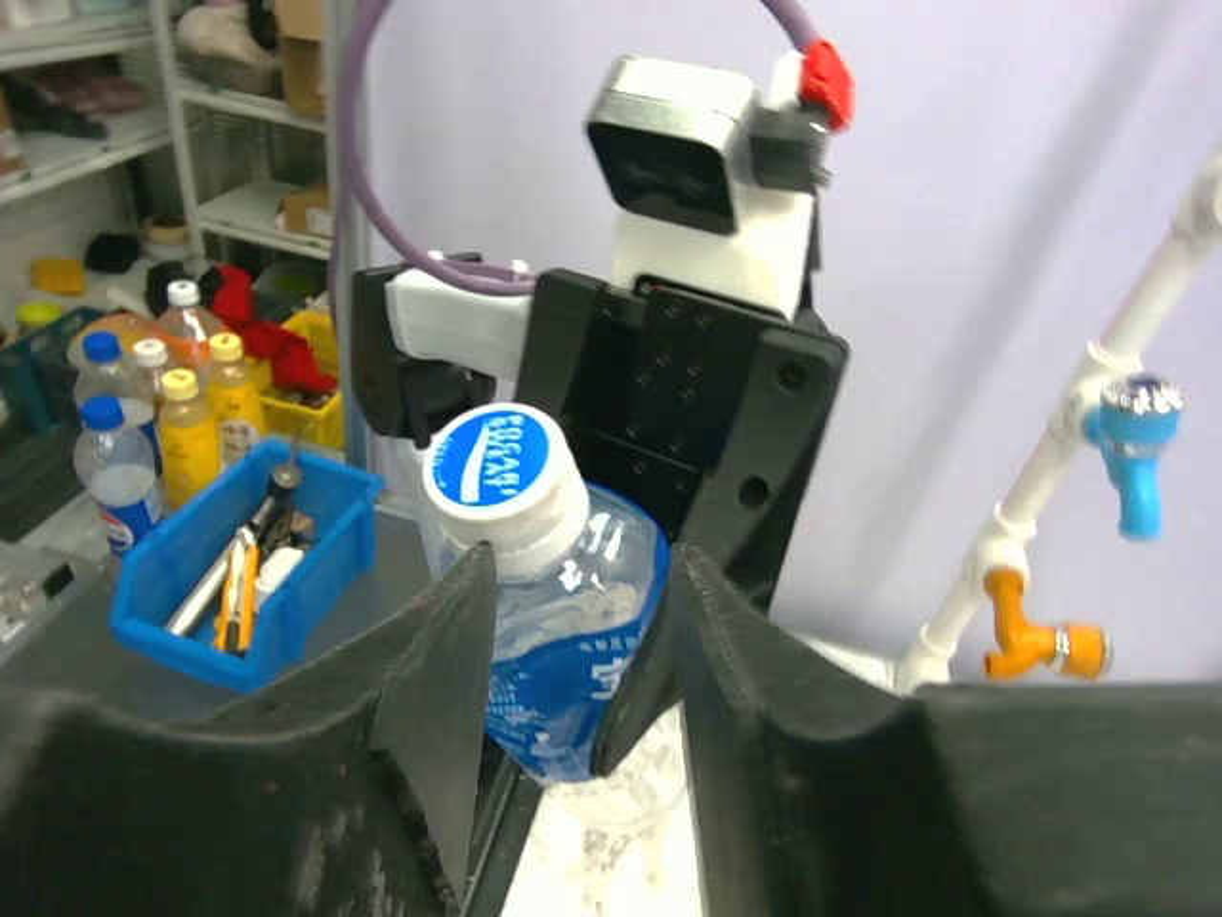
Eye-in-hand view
The blue-labelled bottle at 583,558 is the destination. Which way should the orange valve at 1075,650 be pushed: left or right?
=> Left
Is the width of the white cap at 503,478 shorter than 0.01m? Reply YES or NO.
=> NO
For a robot that picked up the orange valve, which way would it carry it to reach the white cap at 503,478, left or right in the frame?
=> Left
Judging by the image, which way, down or up, should the white cap at 503,478 go to reach the orange valve?
=> Down
Does sliding the orange valve across to the blue-labelled bottle bring it closer to the camera or take it farther from the camera?
=> Closer
